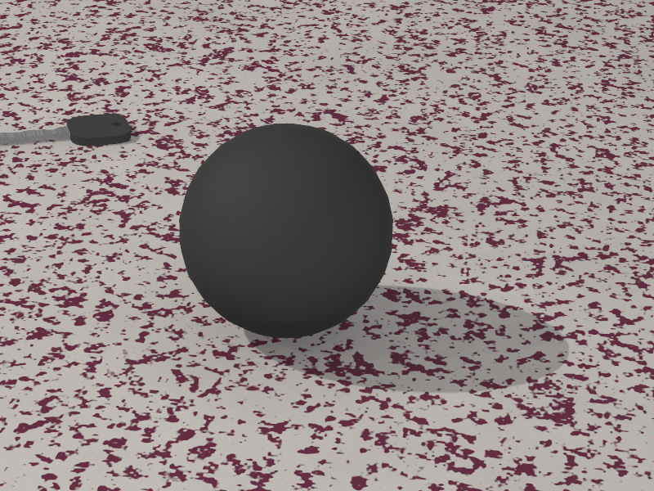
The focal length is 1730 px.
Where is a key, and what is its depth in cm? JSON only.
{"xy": [79, 131], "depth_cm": 68.7}
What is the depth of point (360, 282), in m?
0.52
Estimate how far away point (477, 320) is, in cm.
56.2
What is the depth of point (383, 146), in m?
0.69
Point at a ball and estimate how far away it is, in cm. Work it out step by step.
Pixel: (286, 230)
Edges: (286, 123), (286, 337)
Apparent size = 337 - 123 = 214 px
Real size: about 6.5 cm
Depth = focal length * real size / apparent size = 1730 * 6.5 / 214 = 52.5 cm
